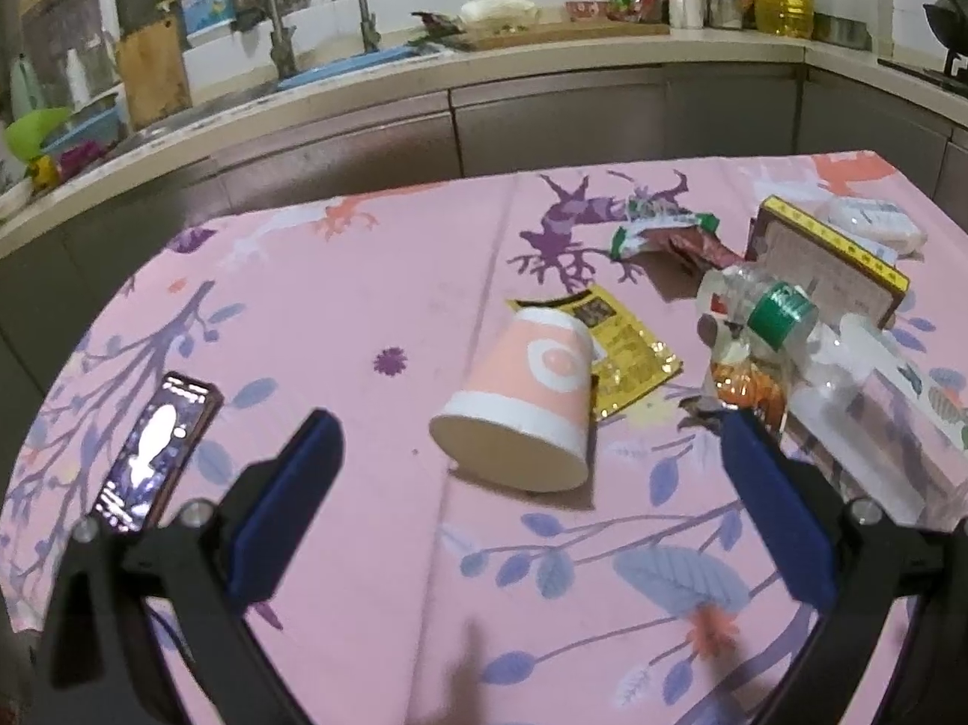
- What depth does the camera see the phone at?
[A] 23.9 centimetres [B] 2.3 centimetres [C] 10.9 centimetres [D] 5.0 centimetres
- [A]
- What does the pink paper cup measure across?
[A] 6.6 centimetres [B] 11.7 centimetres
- [A]
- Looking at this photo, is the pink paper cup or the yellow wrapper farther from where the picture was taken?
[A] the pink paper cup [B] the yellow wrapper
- [B]
